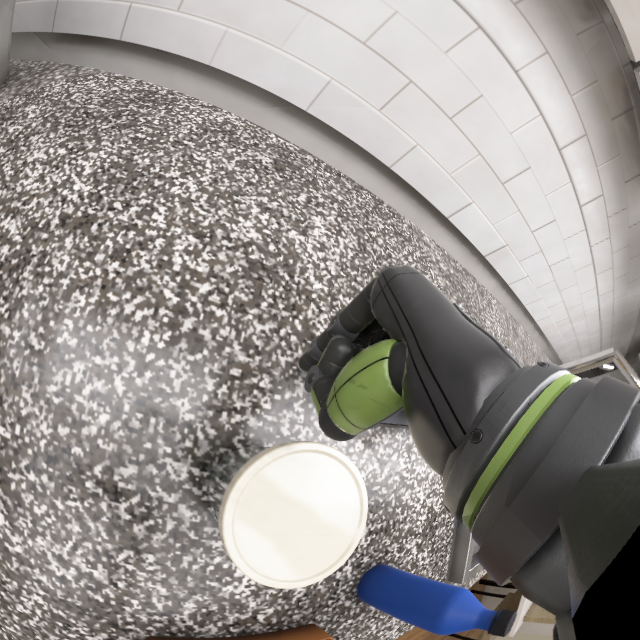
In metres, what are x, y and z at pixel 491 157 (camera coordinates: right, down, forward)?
(0.375, -0.356, 0.440)

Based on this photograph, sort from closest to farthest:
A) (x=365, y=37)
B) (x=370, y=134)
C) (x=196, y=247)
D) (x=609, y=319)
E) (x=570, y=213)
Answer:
1. (x=196, y=247)
2. (x=365, y=37)
3. (x=370, y=134)
4. (x=570, y=213)
5. (x=609, y=319)

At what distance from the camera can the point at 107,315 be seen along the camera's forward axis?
0.579 feet

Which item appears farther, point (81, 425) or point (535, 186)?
point (535, 186)

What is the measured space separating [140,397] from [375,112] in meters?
0.571

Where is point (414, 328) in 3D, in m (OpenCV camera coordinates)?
(0.034, 0.003, 0.095)

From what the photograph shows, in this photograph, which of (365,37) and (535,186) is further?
(535,186)

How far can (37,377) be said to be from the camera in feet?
0.411

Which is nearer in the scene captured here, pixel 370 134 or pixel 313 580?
pixel 313 580

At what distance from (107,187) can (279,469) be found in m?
0.303

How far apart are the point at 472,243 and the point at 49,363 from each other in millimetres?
902

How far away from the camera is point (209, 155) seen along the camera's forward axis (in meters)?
0.286

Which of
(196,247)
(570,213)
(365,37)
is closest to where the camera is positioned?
(196,247)

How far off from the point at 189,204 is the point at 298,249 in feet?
0.453

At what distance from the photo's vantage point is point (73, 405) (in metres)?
0.139

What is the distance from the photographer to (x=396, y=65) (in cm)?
31.3

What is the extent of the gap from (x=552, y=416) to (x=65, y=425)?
26.5 centimetres

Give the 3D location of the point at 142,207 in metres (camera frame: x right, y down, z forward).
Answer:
(-0.179, -0.113, 0.218)

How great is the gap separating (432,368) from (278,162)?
0.382m

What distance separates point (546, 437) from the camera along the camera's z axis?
4.1 cm

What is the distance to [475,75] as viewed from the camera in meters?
0.290

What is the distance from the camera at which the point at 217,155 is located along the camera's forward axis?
0.293 m

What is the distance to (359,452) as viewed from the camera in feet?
0.901
